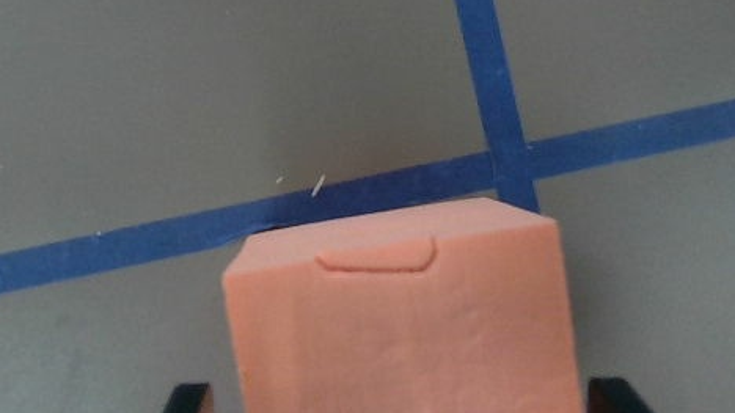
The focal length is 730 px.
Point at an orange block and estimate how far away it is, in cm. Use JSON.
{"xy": [404, 338], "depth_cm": 12.8}
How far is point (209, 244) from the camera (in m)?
0.187
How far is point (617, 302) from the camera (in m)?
0.188
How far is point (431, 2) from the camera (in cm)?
18.8
